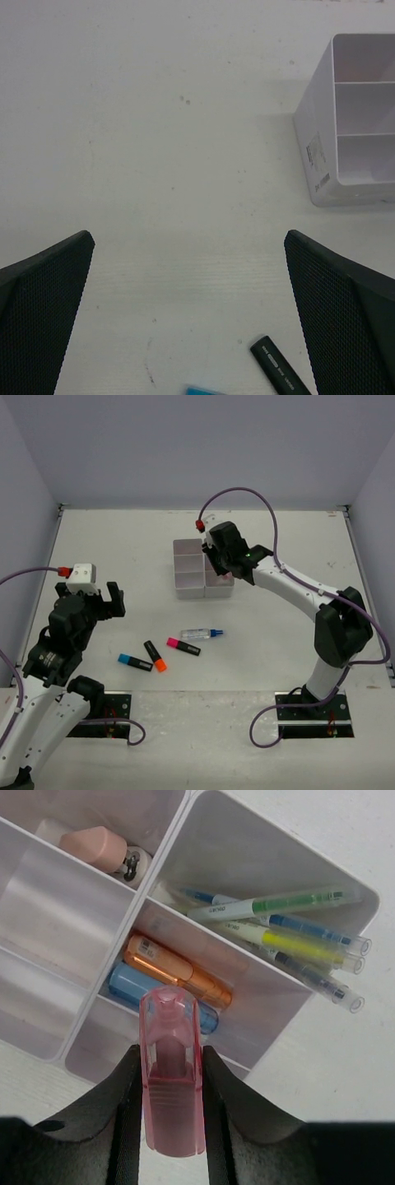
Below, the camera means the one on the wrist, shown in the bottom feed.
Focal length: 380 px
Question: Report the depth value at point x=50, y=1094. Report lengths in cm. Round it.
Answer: 27 cm

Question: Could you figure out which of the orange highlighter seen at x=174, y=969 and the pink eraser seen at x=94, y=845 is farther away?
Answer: the orange highlighter

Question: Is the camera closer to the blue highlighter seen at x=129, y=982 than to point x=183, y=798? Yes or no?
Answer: no

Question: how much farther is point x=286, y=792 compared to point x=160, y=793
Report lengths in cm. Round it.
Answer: 14 cm

